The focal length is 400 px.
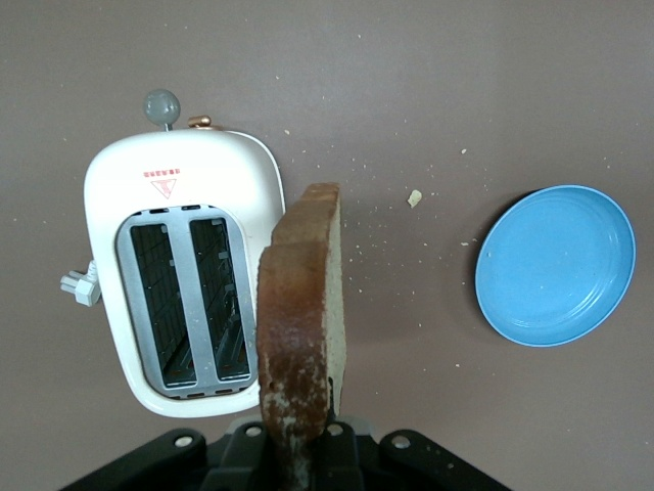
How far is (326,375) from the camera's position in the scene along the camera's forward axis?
0.108m

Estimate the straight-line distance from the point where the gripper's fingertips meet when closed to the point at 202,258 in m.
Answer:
0.171

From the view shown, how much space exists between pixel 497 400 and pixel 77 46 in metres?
0.635

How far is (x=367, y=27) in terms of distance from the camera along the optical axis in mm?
402

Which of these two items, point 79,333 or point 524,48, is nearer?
point 524,48

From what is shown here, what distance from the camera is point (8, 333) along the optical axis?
17.51 inches

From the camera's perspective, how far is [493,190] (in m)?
0.456

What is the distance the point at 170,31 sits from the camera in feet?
1.267

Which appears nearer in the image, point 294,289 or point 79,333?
point 294,289

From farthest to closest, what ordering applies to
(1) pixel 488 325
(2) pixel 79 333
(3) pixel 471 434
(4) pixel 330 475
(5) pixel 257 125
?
1. (3) pixel 471 434
2. (1) pixel 488 325
3. (2) pixel 79 333
4. (5) pixel 257 125
5. (4) pixel 330 475

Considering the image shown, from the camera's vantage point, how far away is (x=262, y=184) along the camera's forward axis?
0.930ft

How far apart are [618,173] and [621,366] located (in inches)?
10.41

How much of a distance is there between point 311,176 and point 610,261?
38.0 cm

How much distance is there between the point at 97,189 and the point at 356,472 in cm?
25.4

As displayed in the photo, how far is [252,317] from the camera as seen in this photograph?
0.298 m

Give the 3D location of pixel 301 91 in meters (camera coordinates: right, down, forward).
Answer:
(-0.030, -0.165, 0.411)

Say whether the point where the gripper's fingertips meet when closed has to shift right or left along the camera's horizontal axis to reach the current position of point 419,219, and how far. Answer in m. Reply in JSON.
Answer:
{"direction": "right", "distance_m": 0.113}

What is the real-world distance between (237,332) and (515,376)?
38.4cm

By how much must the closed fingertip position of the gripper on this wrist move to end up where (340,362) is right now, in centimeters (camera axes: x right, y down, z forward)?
(1.6, -0.5, 3.8)

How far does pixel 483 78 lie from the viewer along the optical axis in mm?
424

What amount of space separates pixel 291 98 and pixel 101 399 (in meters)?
0.418

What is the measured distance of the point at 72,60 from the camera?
1.261 feet

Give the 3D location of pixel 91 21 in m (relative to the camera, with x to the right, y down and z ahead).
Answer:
(-0.230, -0.219, 0.378)

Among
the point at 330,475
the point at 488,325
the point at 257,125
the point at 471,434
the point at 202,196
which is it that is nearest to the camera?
the point at 330,475

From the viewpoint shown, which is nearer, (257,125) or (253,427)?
(253,427)

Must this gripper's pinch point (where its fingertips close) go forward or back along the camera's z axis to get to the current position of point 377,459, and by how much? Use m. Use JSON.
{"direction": "back", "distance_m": 0.055}

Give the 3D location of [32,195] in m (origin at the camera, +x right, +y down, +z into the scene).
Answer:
(-0.312, -0.056, 0.411)
